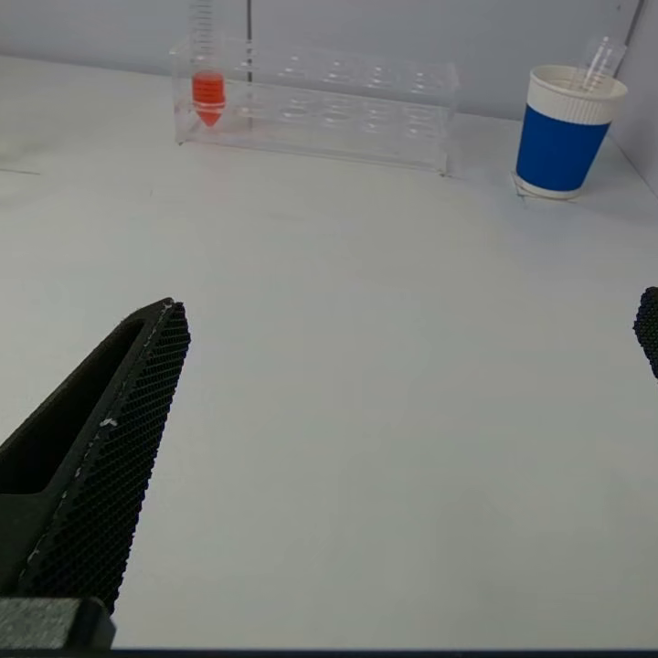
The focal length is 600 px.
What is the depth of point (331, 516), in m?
0.243
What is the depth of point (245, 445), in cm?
26.6
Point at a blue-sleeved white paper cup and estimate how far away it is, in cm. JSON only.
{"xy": [567, 112], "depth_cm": 45.2}
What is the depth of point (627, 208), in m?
0.508
